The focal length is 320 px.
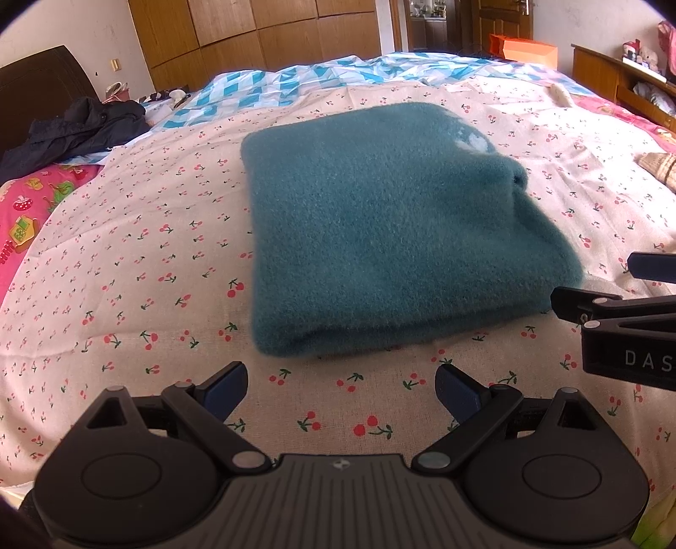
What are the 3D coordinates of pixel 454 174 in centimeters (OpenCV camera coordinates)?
(7.4, -7.8, 18.6)

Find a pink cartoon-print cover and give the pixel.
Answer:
[30, 211]

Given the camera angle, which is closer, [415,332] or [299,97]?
[415,332]

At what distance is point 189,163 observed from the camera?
402 mm

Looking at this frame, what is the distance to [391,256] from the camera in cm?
15.7

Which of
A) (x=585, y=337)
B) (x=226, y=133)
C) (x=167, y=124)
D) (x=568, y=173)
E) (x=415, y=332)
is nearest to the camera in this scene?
(x=585, y=337)

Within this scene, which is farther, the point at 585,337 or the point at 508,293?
the point at 508,293

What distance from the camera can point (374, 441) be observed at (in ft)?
0.466

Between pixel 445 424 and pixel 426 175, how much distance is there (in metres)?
0.148

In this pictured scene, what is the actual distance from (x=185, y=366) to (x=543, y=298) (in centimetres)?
22.7

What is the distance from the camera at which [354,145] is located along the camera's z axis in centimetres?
21.0

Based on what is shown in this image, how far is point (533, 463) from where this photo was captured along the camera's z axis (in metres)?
0.051

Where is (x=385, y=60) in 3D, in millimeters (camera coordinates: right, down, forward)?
(147, -763, 818)

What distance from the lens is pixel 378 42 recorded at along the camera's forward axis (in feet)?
5.657

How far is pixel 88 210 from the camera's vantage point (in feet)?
1.267

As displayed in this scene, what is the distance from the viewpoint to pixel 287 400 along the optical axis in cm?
16.3

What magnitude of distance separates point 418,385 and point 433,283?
0.181 ft

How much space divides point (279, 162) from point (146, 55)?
2.435 m

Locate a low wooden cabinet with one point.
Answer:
(625, 85)
